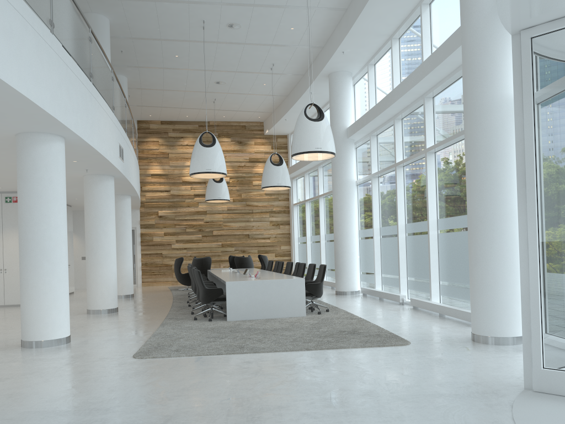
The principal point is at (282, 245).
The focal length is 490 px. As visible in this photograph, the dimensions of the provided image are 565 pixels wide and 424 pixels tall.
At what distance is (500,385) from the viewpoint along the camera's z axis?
4.45 meters

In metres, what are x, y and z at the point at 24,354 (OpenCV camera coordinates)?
(-3.48, 1.46, 6.60)

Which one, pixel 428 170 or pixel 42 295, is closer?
pixel 42 295

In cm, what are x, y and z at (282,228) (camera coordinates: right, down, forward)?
(-1, -74, 2064)

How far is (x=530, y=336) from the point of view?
4.27 m

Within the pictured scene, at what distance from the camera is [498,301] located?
6.19 metres

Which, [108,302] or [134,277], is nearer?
[108,302]

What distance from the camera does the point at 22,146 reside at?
705cm

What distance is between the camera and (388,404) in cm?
399

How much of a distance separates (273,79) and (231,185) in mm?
5829

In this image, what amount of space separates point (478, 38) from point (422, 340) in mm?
4008

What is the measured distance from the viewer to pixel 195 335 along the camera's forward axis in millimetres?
7533

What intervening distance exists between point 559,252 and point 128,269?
1268 centimetres

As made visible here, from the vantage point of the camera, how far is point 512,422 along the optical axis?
3.53 meters

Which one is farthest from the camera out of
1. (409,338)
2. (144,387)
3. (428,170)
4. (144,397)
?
(428,170)

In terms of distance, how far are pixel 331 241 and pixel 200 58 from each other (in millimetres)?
7158

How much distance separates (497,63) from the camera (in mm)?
6196

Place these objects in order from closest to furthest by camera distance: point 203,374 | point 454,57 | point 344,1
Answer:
point 203,374 < point 454,57 < point 344,1

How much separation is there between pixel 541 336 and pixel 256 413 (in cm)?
251

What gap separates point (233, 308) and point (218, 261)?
37.0 feet

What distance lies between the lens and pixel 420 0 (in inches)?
383

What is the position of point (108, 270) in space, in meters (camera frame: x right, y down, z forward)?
(-3.88, 0.54, 10.93)

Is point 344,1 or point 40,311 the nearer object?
point 40,311
